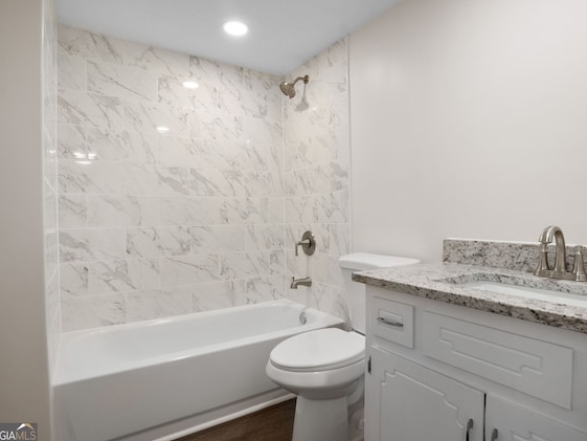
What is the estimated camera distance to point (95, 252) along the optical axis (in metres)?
2.25

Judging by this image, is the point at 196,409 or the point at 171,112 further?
the point at 171,112

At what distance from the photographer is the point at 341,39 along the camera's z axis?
7.53 feet

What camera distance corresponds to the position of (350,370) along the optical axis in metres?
1.56

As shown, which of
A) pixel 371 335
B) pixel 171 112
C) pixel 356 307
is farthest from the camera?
pixel 171 112

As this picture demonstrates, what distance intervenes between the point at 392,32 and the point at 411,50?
21 cm

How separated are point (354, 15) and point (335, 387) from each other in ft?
6.74

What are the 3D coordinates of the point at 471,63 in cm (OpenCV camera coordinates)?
(82, -72, 152)

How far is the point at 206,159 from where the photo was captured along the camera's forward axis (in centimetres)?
261

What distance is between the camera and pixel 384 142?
1.99 m

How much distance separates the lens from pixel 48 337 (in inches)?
55.8

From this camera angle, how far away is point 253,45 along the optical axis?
2.37m

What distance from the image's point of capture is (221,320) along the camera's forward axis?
8.47 ft

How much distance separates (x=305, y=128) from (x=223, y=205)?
891 millimetres

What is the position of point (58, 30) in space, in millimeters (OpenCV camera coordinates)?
(-1457, -1175, 2151)

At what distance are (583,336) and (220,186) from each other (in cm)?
235

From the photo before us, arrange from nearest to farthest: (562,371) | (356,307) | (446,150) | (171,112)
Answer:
(562,371), (446,150), (356,307), (171,112)

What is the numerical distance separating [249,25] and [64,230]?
1.72 metres

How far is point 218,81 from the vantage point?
2.65m

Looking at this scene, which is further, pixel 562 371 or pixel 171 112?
pixel 171 112

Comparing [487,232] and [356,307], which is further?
[356,307]

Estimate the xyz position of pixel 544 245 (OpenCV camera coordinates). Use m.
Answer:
(0.89, 0.09, 1.16)

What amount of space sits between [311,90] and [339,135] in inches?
20.8
